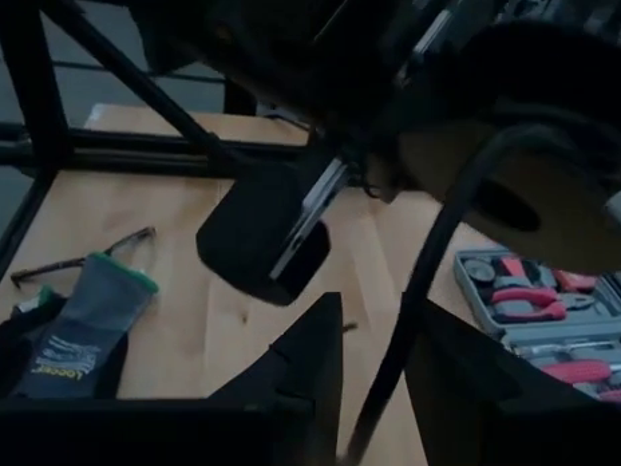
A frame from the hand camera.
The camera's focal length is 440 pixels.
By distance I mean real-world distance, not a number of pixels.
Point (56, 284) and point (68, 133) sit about 0.230 metres from each other.
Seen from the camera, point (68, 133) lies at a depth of 0.568 metres.
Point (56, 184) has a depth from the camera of 0.555 metres.
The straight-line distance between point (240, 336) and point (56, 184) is 0.321 metres.
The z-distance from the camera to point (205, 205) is 0.567 metres.
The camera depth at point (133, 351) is 0.405 metres.
